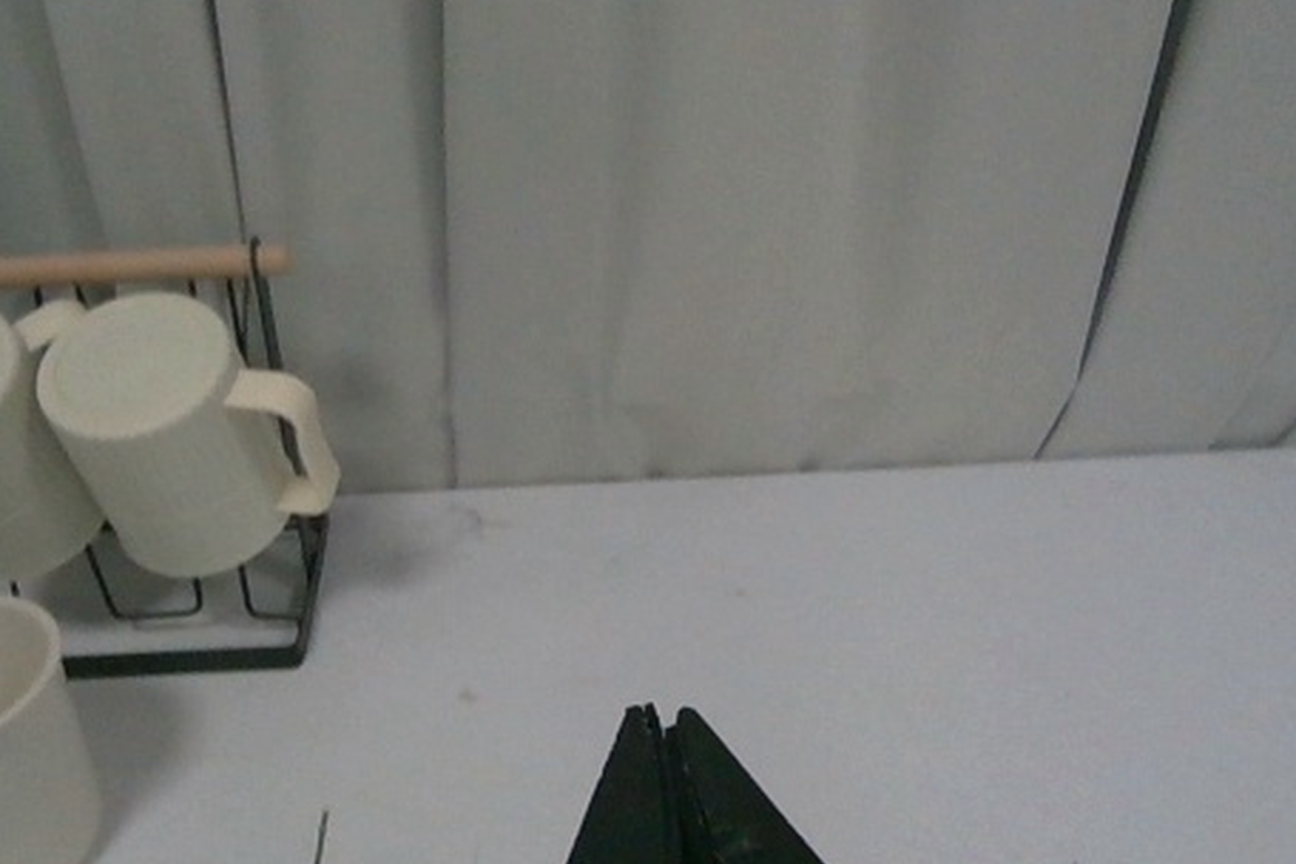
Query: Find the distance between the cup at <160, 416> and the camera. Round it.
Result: About 42 centimetres.
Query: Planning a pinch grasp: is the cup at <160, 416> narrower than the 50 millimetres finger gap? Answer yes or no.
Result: no
